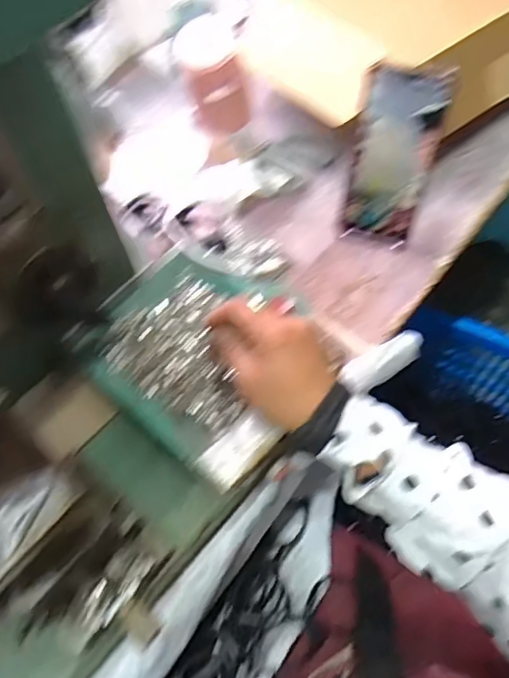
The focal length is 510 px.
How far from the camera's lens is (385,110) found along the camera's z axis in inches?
18.39

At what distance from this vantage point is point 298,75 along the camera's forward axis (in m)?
0.61

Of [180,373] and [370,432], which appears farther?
[180,373]

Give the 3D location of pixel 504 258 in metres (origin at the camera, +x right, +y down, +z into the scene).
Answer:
(0.654, -0.210, 1.341)

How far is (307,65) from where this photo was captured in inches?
23.78

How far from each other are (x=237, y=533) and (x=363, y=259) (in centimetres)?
30.6

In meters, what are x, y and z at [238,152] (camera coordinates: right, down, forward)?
(-0.019, -0.222, 0.611)

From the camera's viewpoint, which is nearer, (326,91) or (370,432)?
(370,432)

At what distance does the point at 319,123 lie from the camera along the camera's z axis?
0.60 metres

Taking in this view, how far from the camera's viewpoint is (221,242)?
51.1 cm

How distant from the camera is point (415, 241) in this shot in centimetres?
55.8

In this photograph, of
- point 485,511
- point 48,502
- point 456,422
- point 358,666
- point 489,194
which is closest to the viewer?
point 48,502

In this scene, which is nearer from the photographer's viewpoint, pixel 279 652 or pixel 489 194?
pixel 279 652

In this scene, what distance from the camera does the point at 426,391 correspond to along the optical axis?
3.488 feet

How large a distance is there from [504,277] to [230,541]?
1200mm

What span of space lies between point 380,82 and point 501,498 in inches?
14.04

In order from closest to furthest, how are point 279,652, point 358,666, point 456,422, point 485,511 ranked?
1. point 485,511
2. point 358,666
3. point 279,652
4. point 456,422

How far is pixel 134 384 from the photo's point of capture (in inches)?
16.09

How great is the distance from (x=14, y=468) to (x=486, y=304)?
4.425 feet

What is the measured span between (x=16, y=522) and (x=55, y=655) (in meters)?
0.15

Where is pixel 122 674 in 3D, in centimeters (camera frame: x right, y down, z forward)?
(-9.6, 24.3, 37.2)

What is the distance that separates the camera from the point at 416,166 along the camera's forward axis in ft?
1.59

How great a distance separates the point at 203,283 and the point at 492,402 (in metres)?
0.77
